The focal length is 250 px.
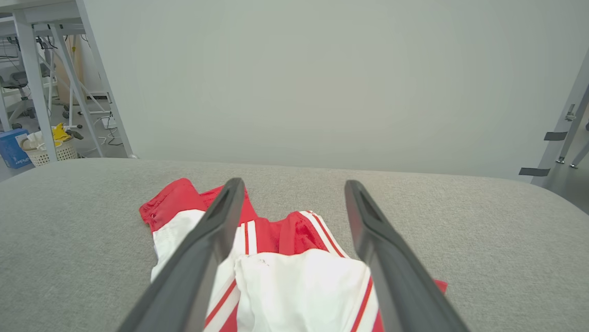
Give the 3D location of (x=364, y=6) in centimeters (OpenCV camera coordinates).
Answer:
(14.7, -33.2, 52.5)

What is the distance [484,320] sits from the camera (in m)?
0.217

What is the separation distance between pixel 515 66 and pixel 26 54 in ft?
5.193

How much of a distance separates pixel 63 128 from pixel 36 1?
86.5cm

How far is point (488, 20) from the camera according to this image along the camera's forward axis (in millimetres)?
497

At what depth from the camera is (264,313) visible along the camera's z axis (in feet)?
0.573

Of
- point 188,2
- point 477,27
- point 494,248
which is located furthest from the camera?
point 188,2

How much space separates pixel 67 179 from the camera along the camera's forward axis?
45.2 cm

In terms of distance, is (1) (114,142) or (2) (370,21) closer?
(2) (370,21)

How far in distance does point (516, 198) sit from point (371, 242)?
1.468ft

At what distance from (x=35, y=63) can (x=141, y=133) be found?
0.637 metres

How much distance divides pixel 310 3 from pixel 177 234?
20.81 inches

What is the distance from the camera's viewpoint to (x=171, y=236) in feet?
0.859

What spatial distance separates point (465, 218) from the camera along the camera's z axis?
34.3 cm

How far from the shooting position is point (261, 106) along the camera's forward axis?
2.210 feet

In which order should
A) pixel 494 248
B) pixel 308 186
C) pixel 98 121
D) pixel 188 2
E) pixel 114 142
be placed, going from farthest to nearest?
1. pixel 98 121
2. pixel 114 142
3. pixel 188 2
4. pixel 308 186
5. pixel 494 248

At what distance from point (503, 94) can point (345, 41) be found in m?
0.364

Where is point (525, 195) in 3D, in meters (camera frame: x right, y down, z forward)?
(0.366, 0.047, 0.403)

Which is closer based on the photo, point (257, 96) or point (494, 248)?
point (494, 248)

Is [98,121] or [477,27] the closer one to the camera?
[477,27]

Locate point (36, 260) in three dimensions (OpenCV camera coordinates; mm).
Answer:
(-304, 112, 278)

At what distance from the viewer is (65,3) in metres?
0.777

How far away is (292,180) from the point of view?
1.440ft
